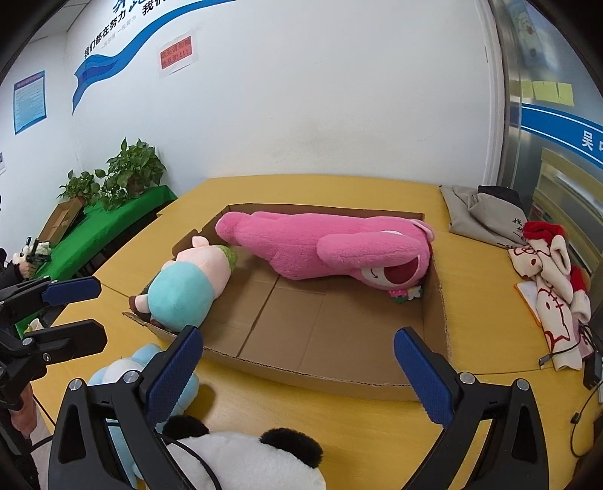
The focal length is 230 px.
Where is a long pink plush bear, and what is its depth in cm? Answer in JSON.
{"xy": [386, 252], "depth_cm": 28.5}
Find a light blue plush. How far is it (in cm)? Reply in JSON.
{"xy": [181, 293], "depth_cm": 28.5}
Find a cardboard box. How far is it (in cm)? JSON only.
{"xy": [323, 334], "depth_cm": 32.8}
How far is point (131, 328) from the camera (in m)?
0.356
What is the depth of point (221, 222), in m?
0.395
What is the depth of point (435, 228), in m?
0.535
